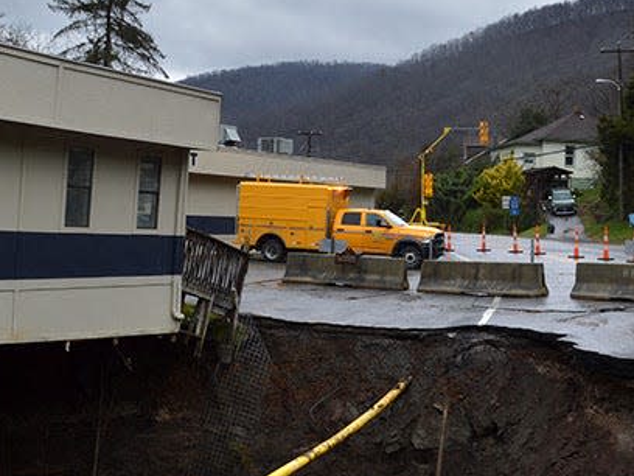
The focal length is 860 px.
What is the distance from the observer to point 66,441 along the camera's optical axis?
13.6m

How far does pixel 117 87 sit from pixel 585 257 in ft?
73.1

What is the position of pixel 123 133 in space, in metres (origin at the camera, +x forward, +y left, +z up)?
(12.14, 2.66, 1.44)

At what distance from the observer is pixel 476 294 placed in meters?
18.9

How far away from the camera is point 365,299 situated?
736 inches

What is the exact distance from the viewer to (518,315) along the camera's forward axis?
1526cm

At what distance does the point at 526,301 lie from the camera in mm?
17471

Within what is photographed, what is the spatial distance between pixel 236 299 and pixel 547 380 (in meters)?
5.49

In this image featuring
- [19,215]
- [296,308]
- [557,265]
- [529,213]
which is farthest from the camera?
[529,213]

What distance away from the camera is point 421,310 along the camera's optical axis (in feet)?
54.9

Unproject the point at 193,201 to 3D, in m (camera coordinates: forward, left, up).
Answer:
(31.10, 4.38, 1.28)

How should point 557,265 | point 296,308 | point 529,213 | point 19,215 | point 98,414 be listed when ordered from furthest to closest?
1. point 529,213
2. point 557,265
3. point 296,308
4. point 98,414
5. point 19,215

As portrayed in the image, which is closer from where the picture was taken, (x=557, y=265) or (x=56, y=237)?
(x=56, y=237)

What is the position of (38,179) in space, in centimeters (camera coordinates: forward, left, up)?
(1153, 364, 75)

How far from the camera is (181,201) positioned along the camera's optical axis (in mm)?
13452

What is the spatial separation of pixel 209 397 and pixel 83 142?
480cm

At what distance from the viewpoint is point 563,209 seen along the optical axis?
200 ft

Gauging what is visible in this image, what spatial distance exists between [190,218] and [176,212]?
675 inches

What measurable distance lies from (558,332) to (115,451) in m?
7.22

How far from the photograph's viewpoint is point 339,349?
573 inches

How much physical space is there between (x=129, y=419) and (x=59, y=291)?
3.18 m

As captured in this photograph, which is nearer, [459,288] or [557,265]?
[459,288]

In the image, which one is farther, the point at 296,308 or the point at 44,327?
the point at 296,308
